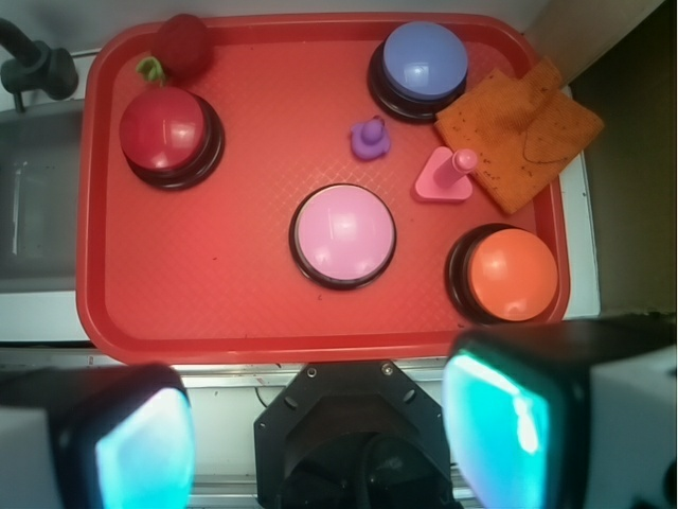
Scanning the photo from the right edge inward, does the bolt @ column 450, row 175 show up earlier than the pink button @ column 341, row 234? yes
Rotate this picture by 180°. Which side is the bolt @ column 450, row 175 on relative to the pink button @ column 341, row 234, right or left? left
